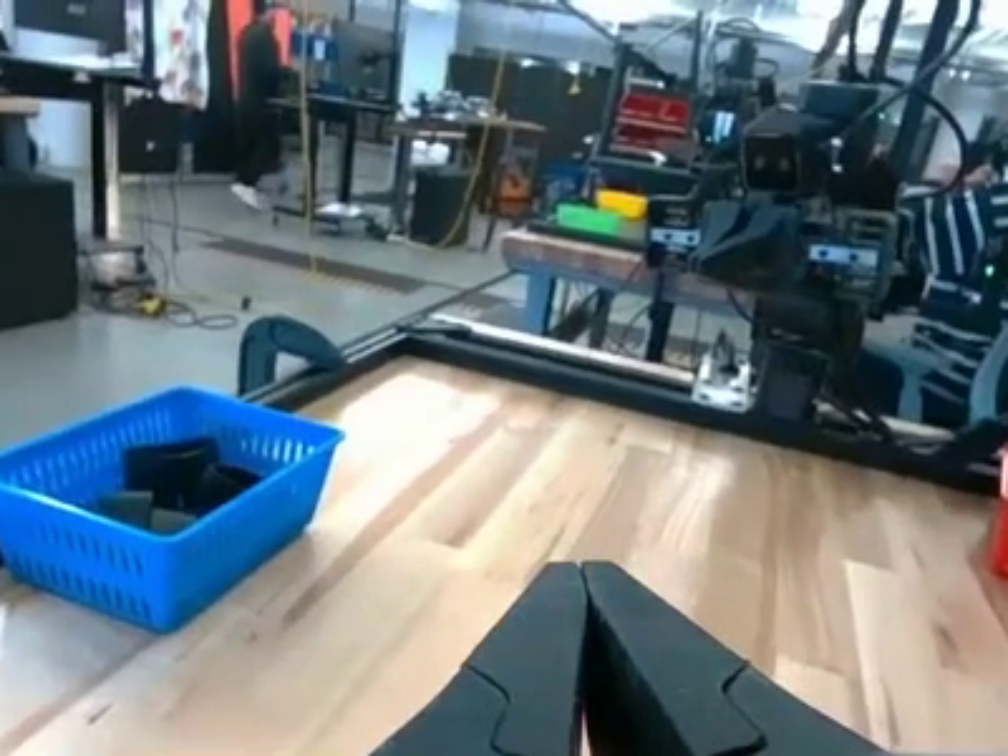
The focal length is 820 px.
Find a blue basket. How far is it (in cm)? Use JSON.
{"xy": [149, 578], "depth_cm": 33.6}
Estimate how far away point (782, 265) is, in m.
0.550
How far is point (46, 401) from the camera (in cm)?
273.8
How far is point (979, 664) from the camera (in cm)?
44.3
